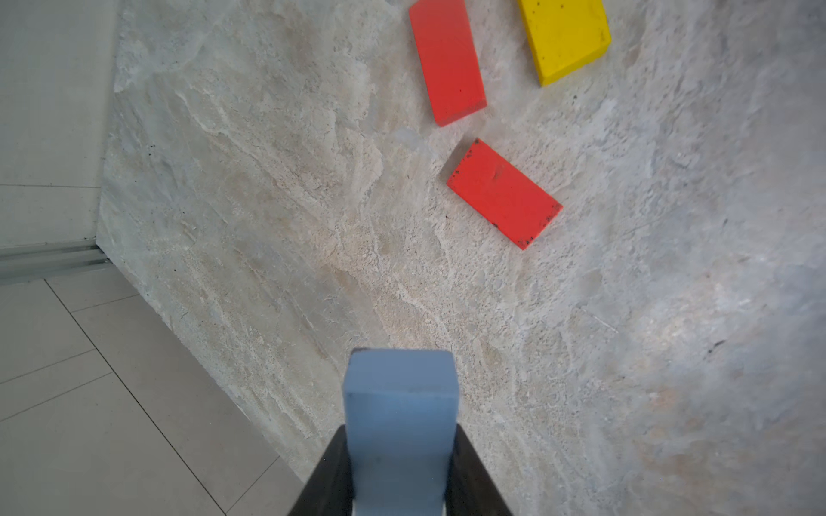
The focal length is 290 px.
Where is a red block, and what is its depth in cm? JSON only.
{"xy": [503, 193], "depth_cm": 16.3}
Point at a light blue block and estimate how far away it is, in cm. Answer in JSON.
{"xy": [401, 401], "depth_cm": 6.8}
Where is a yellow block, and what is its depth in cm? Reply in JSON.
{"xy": [565, 35], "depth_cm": 13.7}
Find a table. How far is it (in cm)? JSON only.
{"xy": [268, 224], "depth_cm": 25.0}
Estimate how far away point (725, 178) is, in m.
0.14
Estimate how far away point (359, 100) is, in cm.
19.5
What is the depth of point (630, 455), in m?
0.18
